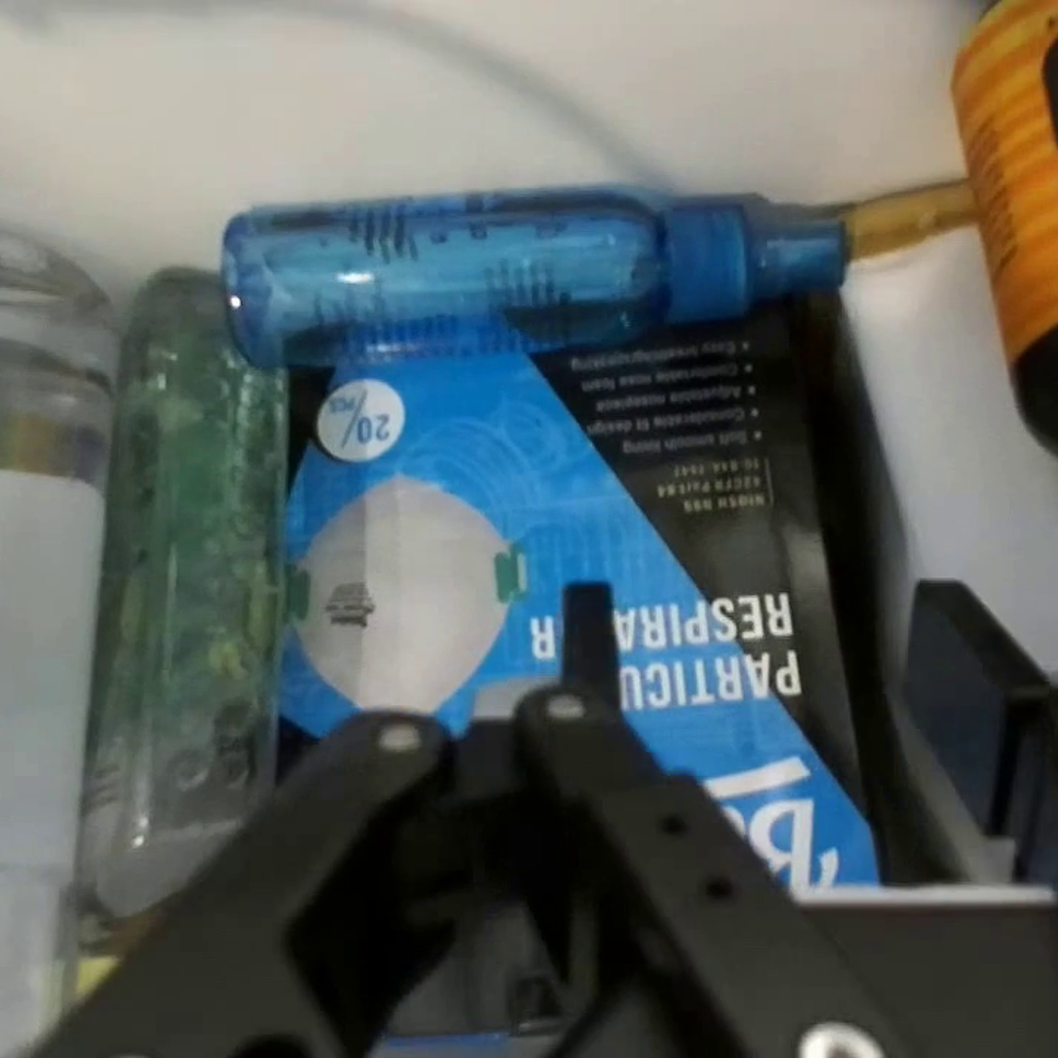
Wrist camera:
Operator: real length of the blue bottle near <559, 266>? (Unit: centimetres) Answer in JSON.
Robot: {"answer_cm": 12.1}
Operator: Teleop here, how wide is the blue bottle near <559, 266> so I can set the jaws? (Unit: centimetres) Answer in JSON.
Robot: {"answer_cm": 3.1}
